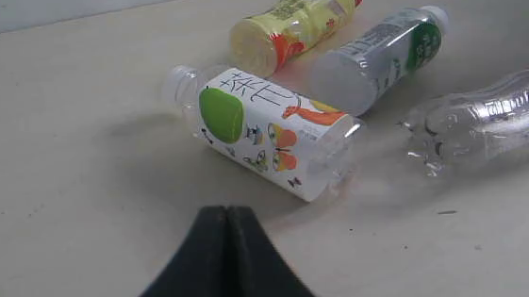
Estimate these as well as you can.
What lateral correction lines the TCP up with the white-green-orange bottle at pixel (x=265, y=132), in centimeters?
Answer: For the white-green-orange bottle at pixel (x=265, y=132): 2.7 centimeters to the right.
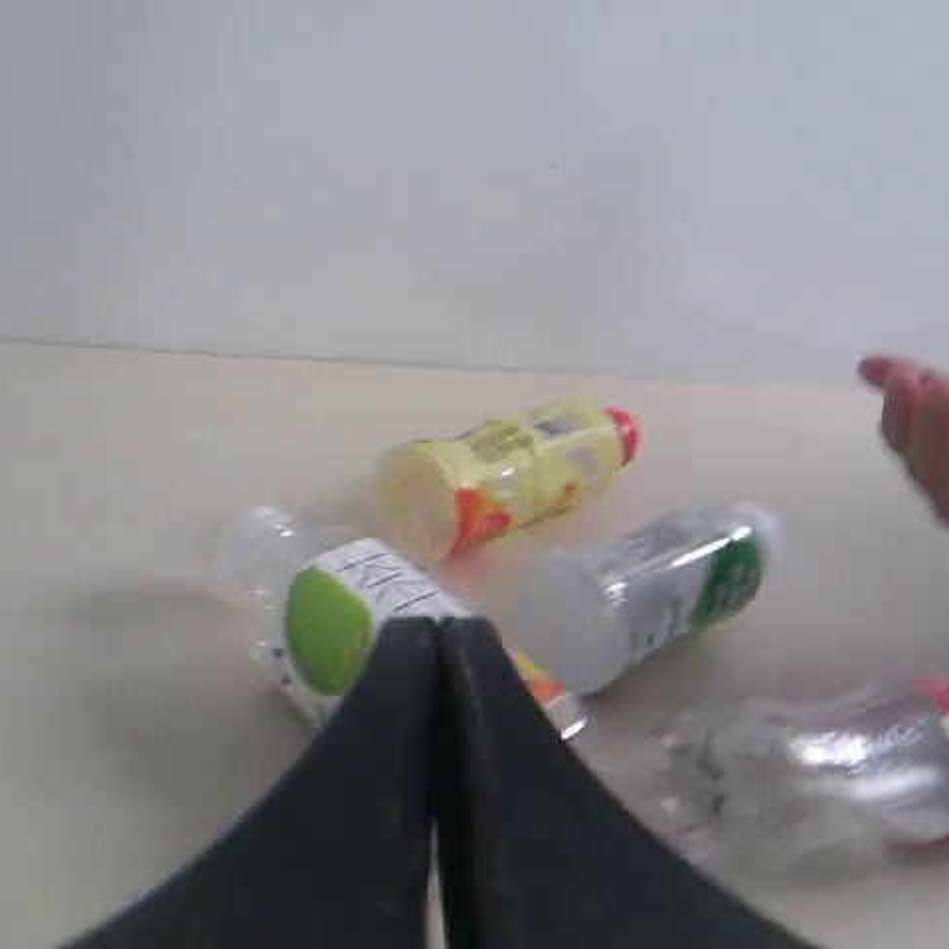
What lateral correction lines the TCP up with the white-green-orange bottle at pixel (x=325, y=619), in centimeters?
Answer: For the white-green-orange bottle at pixel (x=325, y=619): 4.3 centimeters to the left.
